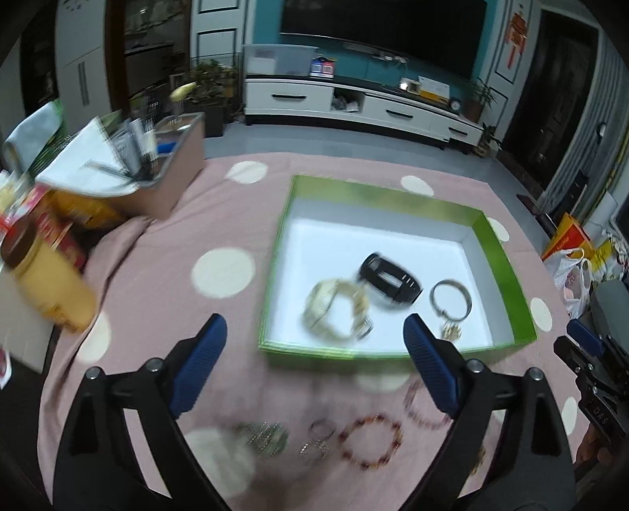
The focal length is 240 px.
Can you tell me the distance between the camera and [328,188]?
287 millimetres

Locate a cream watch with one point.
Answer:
(336, 311)

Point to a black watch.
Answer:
(389, 281)

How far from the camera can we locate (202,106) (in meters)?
1.23

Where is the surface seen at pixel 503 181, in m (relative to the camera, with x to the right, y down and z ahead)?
(1.795, -0.683, 1.700)

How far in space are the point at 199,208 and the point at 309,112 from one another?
1521mm

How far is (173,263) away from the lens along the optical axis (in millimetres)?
258

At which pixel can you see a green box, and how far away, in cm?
(502, 255), 24.2 cm

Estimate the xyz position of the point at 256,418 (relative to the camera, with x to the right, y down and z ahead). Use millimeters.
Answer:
(-50, 141, 171)

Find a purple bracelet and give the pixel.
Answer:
(425, 405)

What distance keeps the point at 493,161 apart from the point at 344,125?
179.8 centimetres

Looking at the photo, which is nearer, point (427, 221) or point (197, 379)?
point (197, 379)

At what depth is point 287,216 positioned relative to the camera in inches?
9.58

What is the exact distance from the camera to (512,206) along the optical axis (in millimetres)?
1408

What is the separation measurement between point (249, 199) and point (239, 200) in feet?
0.05

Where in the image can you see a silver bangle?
(450, 301)

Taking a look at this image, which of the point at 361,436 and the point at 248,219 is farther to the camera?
the point at 248,219

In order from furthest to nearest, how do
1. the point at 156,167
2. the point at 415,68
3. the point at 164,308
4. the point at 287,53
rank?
1. the point at 415,68
2. the point at 287,53
3. the point at 156,167
4. the point at 164,308

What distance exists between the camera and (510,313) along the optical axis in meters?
0.21

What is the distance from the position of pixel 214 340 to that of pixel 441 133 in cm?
219.5

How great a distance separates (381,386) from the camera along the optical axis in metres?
0.20

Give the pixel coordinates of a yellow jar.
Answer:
(50, 283)

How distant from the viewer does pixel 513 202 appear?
1.47m
